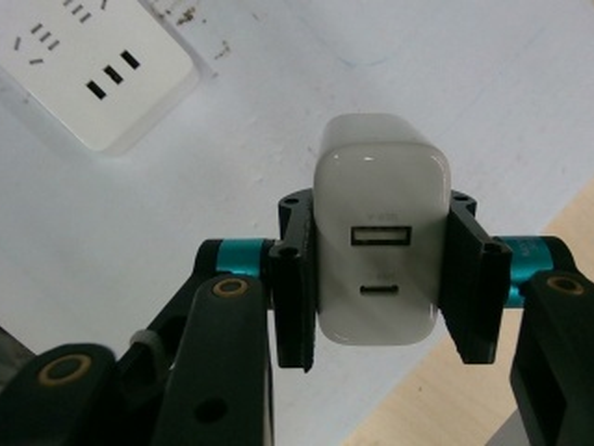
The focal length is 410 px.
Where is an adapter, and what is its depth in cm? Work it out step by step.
Pixel: (381, 190)
Edge pixels: (318, 229), (444, 229)
Span in the image = 444 - 318 = 126 px
Real span ≈ 3.1 cm
Depth = focal length * real span / span in the image = 410 * 3.1 / 126 = 10.1 cm
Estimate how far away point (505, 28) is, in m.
0.326
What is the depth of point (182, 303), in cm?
8.0
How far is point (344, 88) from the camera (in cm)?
30.5
